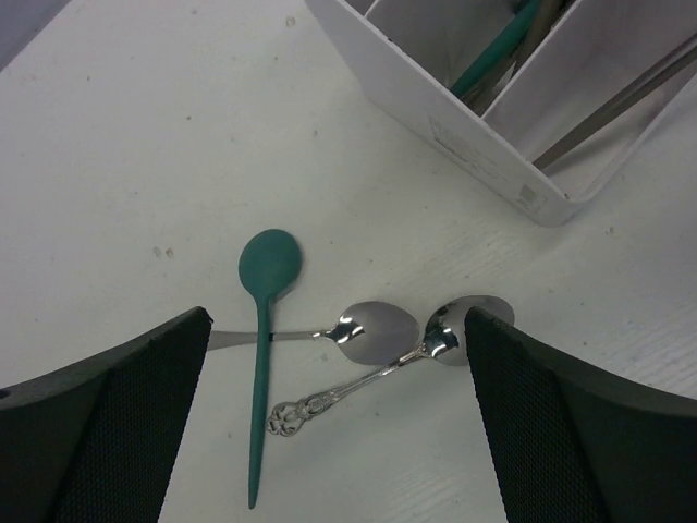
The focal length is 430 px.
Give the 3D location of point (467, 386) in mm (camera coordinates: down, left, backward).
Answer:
(68, -63, -237)

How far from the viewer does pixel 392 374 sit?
9.83 inches

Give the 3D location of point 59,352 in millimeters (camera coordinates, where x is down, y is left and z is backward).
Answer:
(68, 232, -328)

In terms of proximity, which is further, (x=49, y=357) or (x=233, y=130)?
(x=49, y=357)

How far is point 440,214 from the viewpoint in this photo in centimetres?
24.8

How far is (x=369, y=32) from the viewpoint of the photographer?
0.148 meters

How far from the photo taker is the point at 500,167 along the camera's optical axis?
183 millimetres

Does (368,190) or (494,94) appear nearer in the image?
(494,94)

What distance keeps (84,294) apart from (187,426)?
0.134 m

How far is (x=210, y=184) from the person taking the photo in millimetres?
297

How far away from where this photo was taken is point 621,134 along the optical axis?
0.220 meters

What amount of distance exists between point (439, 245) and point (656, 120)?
12.3 centimetres

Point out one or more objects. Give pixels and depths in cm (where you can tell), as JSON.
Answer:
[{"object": "teal spoon", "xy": [263, 316], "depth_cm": 26.8}, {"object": "white box", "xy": [447, 131]}]

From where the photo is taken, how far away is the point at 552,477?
0.084 metres

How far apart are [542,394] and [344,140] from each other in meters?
0.214

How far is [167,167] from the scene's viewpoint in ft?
1.016

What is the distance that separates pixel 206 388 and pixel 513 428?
0.235m

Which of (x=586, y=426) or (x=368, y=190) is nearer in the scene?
(x=586, y=426)
